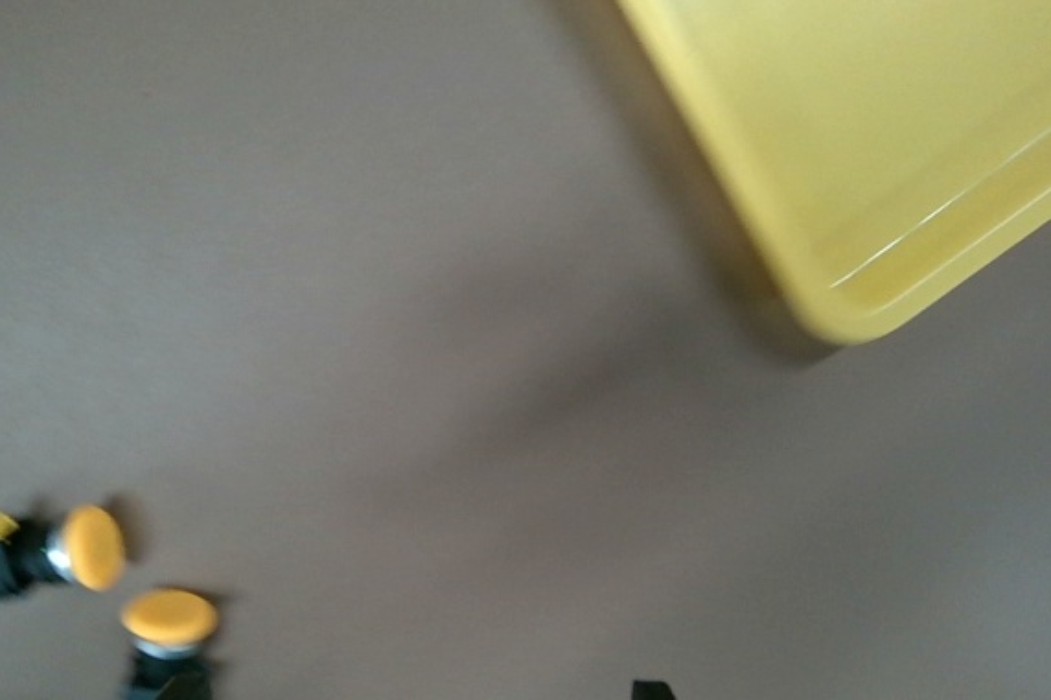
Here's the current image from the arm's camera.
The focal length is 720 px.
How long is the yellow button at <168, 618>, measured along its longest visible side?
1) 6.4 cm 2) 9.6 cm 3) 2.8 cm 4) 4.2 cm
4

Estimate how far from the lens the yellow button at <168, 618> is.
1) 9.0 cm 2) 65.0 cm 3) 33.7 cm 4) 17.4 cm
3

